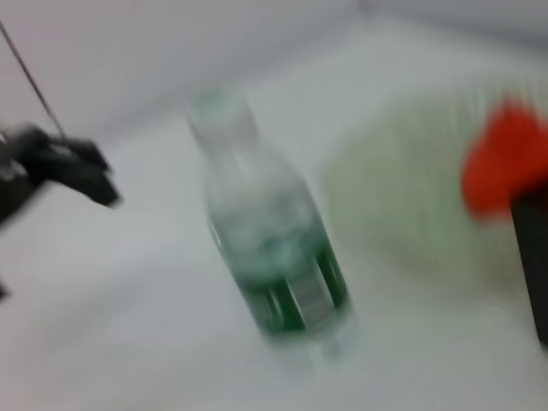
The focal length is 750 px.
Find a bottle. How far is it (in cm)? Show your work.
Pixel: (277, 242)
Edge pixels: (212, 100), (310, 329)
Size in the image = sqrt((310 - 212)**2 + (329 - 100)**2) = 249 px
Real size ~ 13.8 cm
Distance = focal length * real size / size in the image = 750 * 13.8 / 249 = 41.6 cm
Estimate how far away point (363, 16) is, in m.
1.004
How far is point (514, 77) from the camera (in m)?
0.731
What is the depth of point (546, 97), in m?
0.576
